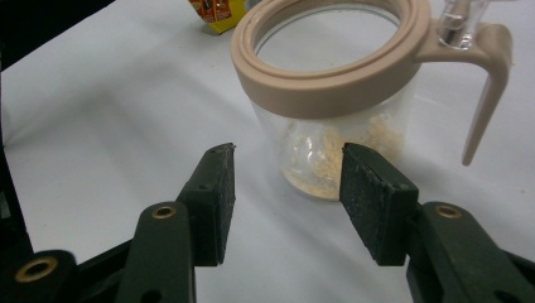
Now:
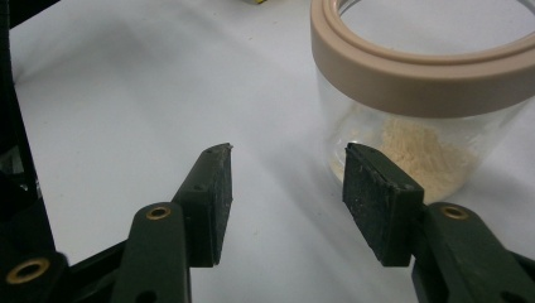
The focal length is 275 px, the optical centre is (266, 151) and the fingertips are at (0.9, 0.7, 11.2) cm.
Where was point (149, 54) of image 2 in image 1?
[120, 104]
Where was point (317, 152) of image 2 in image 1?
[271, 161]
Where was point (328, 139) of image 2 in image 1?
[277, 152]
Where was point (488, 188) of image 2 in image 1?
[416, 173]
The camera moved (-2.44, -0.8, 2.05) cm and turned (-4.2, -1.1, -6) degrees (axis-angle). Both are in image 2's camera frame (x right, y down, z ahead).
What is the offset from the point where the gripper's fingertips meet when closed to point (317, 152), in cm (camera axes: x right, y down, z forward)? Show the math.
In image 1: (271, 161)
Lens distortion: small
Corrected for the turn = (271, 161) rotated by (4.2, 1.1, 6) degrees = (276, 142)
Shift in x = 276 - 317 = -41 px
Pixels from centre = 276 - 266 = 10 px
Depth = (focal length * move right - pixels from centre * move ahead) / shift = (275 * (-2.44) - 10 * 2.05) / (-41) = (-671 - 20.5) / (-41) = -691.5 / (-41) = 16.9 cm
Right of the camera = (x - centre x) * depth / focal length = (317 - 266) * 16.9 / 275 = 3.1 cm
Down from the camera = (y - centre y) * depth / focal length = (152 - 151) * 16.9 / 275 = 0.1 cm
From the fingertips = (right, down, depth) - fingertips = (3.1, 0.1, 16.9) - (0.9, 0.7, 11.2) = (2.2, -0.6, 5.7) cm
Between the fingers? no
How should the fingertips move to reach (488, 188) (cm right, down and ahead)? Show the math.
In image 1: (416, 173)
Lens distortion: small
Corrected for the turn = (416, 173) rotated by (4.2, 1.1, 6) degrees = (420, 169)
Shift in x = 420 - 488 = -68 px
Pixels from centre = 420 - 266 = 154 px
Depth = (focal length * move right - pixels from centre * move ahead) / shift = (275 * (-2.44) - 154 * 2.05) / (-68) = (-671 - 315.7) / (-68) = -986.7 / (-68) = 14.5 cm
Right of the camera = (x - centre x) * depth / focal length = (488 - 266) * 14.5 / 275 = 11.7 cm
Down from the camera = (y - centre y) * depth / focal length = (188 - 151) * 14.5 / 275 = 2.0 cm
From the fingertips = (right, down, depth) - fingertips = (11.7, 2.0, 14.5) - (0.9, 0.7, 11.2) = (10.8, 1.3, 3.3) cm
Between the fingers? no
